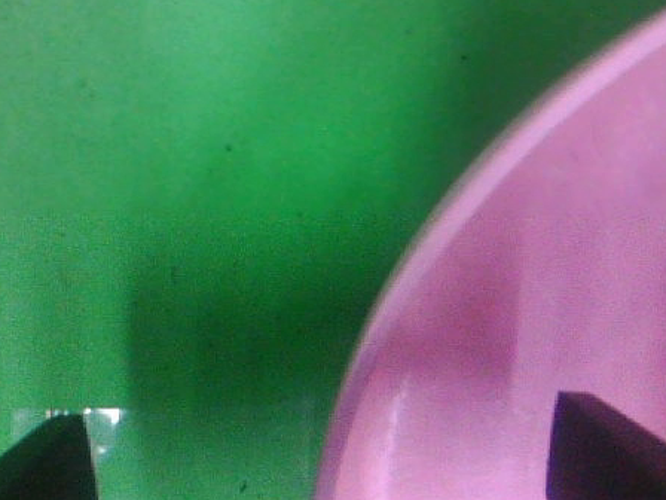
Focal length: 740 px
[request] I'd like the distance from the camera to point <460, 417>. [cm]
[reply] 13.7 cm
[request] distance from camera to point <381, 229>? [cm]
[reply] 13.6 cm
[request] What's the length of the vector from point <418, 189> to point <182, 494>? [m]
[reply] 0.076 m
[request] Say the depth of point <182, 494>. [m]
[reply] 0.147 m
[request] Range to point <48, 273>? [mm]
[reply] 134 mm
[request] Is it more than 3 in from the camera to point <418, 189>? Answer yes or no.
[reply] Yes
